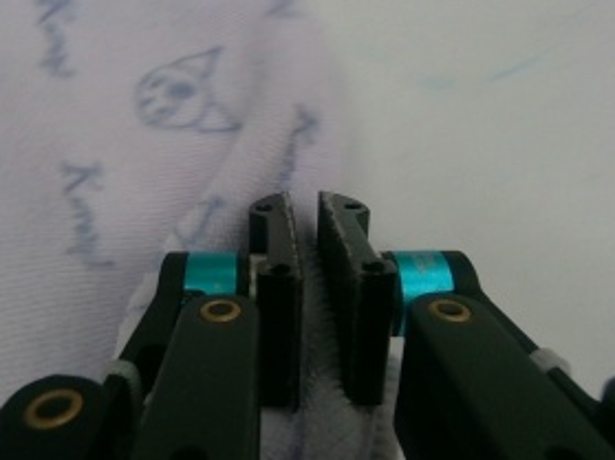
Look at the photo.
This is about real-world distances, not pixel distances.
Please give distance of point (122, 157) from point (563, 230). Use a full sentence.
The straight-line distance between point (122, 157) and point (563, 230) is 113 mm.
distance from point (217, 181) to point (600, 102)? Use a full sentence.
The direct distance between point (217, 181) and point (600, 102) works out to 113 mm.
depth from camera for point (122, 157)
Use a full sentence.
From where the picture was taken, point (122, 157) is about 113 mm away.
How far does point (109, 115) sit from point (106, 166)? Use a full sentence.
The estimated distance from point (109, 115) to point (106, 166) is 18 mm.
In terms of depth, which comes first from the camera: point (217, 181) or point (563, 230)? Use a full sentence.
Of point (217, 181) and point (563, 230), nearest the camera position is point (217, 181).
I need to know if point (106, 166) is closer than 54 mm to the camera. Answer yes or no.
no
